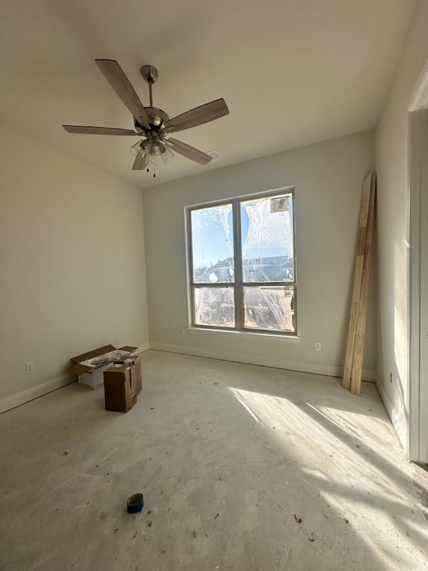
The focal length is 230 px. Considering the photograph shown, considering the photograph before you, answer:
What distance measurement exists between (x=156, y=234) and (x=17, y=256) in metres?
2.03

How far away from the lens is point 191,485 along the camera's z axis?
150cm

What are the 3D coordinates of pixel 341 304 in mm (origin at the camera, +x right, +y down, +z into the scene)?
(1569, 239, 2887)

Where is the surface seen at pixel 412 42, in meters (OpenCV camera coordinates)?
(1.29, -1.57, 1.51)

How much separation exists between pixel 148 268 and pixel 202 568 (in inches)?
148

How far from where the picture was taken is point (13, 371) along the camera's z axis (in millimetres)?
2494

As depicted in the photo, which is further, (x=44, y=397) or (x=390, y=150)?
(x=44, y=397)

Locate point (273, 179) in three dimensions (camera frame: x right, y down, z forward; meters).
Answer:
(0.81, -1.44, 3.17)

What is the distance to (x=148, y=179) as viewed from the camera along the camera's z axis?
3857 millimetres

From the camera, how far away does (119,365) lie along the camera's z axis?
2.50 metres

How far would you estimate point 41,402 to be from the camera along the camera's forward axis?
101 inches

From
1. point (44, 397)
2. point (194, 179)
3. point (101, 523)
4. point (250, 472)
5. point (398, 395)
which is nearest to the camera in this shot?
point (101, 523)

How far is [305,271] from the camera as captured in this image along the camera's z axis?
3.05 metres

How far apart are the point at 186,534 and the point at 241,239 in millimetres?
3084

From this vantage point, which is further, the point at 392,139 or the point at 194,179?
the point at 194,179

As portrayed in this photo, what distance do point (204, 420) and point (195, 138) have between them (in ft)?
9.78

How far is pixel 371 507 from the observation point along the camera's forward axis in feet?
4.38

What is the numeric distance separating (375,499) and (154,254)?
12.8ft

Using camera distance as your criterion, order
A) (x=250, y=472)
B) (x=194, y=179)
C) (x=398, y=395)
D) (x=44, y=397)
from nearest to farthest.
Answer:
(x=250, y=472)
(x=398, y=395)
(x=44, y=397)
(x=194, y=179)

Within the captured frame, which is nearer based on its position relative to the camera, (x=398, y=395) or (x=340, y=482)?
(x=340, y=482)

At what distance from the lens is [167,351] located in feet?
13.6

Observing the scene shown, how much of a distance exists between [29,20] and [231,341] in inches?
140

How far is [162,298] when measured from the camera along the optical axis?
4.17 m
